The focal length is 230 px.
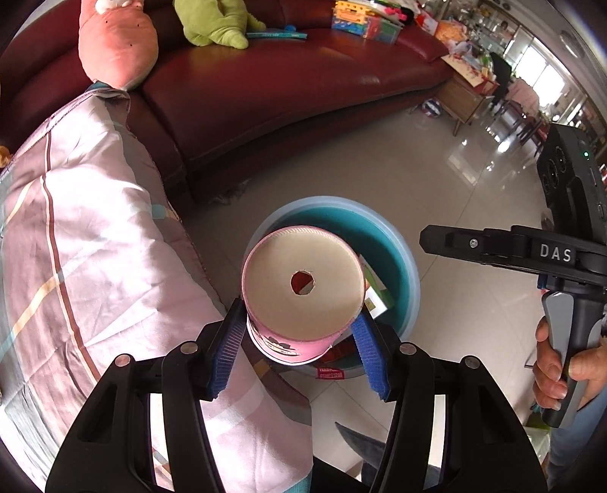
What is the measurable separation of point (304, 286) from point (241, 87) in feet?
1.734

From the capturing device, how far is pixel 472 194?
3.469ft

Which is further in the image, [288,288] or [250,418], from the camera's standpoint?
[250,418]

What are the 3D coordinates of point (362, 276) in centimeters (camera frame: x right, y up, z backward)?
(2.9, -1.3, -9.8)

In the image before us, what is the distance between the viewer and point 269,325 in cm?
8.6

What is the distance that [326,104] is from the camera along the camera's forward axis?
1.859 feet

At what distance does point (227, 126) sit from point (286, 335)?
1.555 ft

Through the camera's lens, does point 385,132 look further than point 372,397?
Yes

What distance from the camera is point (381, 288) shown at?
0.287 m

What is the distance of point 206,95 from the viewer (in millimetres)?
409

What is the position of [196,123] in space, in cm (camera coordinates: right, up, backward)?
(-20.2, 25.1, -39.5)

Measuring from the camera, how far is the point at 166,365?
0.063 meters

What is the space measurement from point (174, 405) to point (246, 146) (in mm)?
573

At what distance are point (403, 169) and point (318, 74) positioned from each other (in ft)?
2.205

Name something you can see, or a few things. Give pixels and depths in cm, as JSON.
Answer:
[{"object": "pink paper cup", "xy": [302, 292], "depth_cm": 10.0}, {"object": "blue bin", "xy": [412, 273], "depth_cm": 29.0}]

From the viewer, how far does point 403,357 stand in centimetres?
7.0

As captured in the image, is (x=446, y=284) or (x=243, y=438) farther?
(x=446, y=284)

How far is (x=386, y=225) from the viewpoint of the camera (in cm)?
31.1
